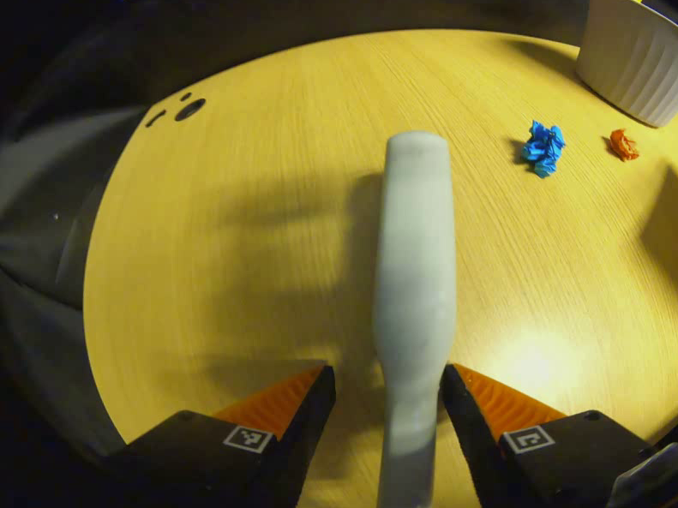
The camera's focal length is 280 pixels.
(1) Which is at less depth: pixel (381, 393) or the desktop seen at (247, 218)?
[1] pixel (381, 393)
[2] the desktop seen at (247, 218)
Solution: 1
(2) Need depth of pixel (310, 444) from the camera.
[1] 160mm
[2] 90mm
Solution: 2
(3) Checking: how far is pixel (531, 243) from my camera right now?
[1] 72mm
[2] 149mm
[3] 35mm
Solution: 2
